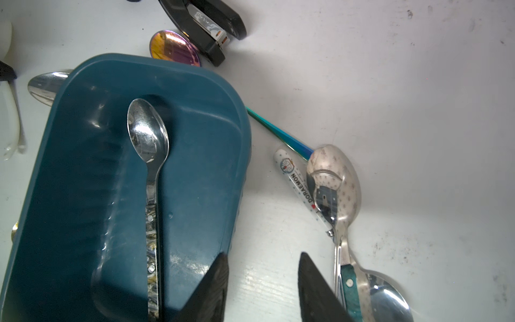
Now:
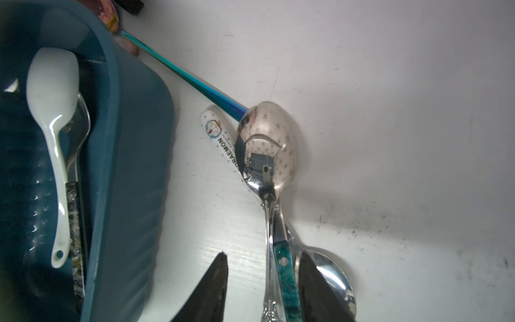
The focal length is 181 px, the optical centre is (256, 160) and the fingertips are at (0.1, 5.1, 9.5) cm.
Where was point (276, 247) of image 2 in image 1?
[343, 270]
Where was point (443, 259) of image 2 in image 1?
[481, 282]
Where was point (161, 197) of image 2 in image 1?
[235, 222]
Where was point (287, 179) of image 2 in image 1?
[351, 212]
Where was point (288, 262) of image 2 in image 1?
[353, 283]
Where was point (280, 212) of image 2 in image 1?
[345, 239]
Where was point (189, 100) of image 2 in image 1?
[260, 139]
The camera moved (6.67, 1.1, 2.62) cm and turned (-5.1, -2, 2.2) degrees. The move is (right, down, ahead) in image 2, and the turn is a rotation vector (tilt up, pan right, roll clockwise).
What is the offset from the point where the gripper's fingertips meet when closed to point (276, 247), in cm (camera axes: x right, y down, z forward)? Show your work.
In image 1: (343, 270)
Lens distortion: small
Corrected for the turn = (343, 270) rotated by (5.1, 2, -2.2) degrees = (350, 247)
Disparity in x = 350 - 276 = 74 px
Pixels from centre = 350 - 256 = 94 px
Depth = (focal length × move right - pixels from centre × move ahead) / disparity = (181 × 6.67 - 94 × 2.62) / 74 = (1207.27 - 246.28) / 74 = 960.99 / 74 = 13.0 cm
Right of the camera ≈ 1.4 cm
Down from the camera ≈ 5.8 cm
Offset = (right, down, depth) - fingertips = (1.4, 5.8, 13.0) - (0.1, 5.1, 9.5) = (1.3, 0.7, 3.5) cm
Would the fingertips close on that exact spot? no
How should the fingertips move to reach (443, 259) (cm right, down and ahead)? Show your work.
In image 1: (481, 282)
Lens distortion: small
Corrected for the turn = (481, 282) rotated by (5.1, 2, -2.2) degrees = (489, 256)
Disparity in x = 489 - 443 = 46 px
Pixels from centre = 489 - 256 = 233 px
Depth = (focal length × move right - pixels from centre × move ahead) / disparity = (181 × 6.67 - 233 × 2.62) / 46 = (1207.27 - 610.46) / 46 = 596.81 / 46 = 13.0 cm
Right of the camera ≈ 13.5 cm
Down from the camera ≈ 6.6 cm
Offset = (right, down, depth) - fingertips = (13.5, 6.6, 13.0) - (0.1, 5.1, 9.5) = (13.4, 1.5, 3.5) cm
Would the fingertips close on that exact spot? no
